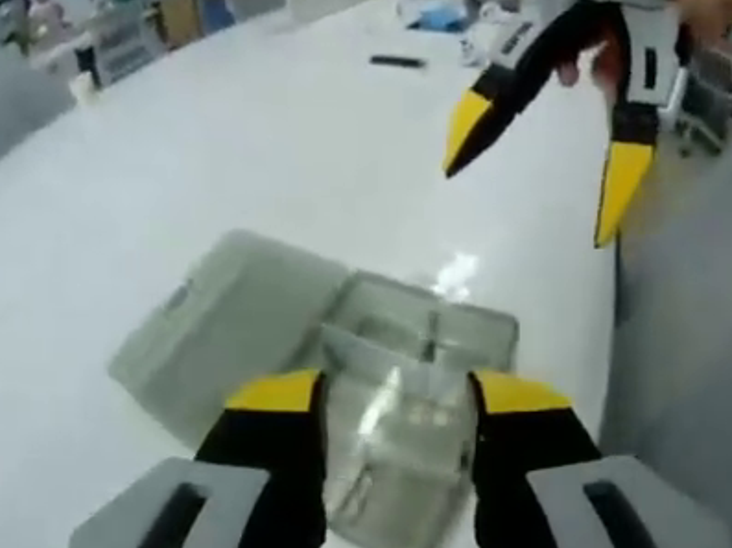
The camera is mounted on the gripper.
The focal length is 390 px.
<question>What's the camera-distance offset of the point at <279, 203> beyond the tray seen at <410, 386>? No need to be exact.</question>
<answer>About 148 mm further away.</answer>
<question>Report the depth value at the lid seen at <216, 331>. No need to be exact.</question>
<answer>Its depth is about 290 mm.</answer>
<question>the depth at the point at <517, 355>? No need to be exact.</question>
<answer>Looks like 268 mm.</answer>
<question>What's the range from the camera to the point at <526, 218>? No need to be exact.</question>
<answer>Looks like 361 mm.</answer>
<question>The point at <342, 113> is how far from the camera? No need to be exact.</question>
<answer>Close to 540 mm.</answer>
